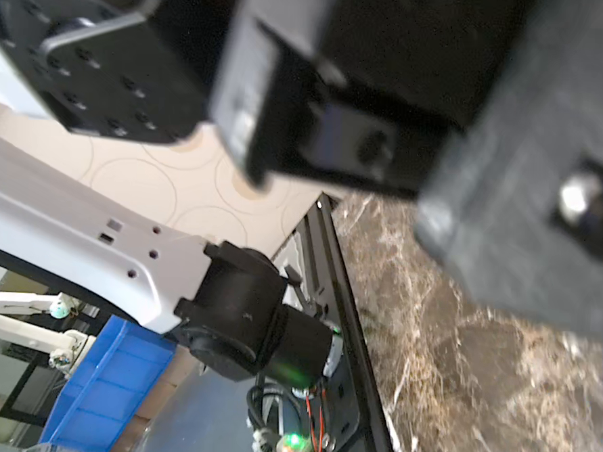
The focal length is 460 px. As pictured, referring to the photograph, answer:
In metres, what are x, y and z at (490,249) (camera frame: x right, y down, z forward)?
(0.026, 0.003, 0.058)

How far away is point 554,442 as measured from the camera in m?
0.216

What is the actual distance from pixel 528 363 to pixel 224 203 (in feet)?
1.768

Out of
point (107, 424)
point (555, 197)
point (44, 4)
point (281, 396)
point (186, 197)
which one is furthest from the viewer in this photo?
point (107, 424)

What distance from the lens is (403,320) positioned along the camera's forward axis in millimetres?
385

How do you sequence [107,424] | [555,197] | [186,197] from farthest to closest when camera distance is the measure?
[107,424] → [186,197] → [555,197]

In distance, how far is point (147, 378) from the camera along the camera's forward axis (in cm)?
79.1

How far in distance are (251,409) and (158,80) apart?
382 mm

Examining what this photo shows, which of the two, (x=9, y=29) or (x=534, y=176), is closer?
(x=534, y=176)

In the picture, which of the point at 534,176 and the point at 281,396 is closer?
the point at 534,176

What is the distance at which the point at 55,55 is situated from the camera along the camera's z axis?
0.157 meters

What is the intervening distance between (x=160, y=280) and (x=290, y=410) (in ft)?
0.562

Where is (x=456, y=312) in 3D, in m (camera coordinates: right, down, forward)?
(0.120, 0.063, 0.332)

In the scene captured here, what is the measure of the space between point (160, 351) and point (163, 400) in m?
0.099

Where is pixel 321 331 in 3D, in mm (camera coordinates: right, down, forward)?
(23, 91, 425)

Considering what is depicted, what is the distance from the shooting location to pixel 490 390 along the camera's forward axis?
268mm

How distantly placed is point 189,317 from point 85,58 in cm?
22.8

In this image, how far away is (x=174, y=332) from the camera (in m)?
0.377

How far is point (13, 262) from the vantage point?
347mm

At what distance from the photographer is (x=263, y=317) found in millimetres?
390

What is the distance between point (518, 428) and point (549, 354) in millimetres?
45

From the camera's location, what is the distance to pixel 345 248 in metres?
0.556
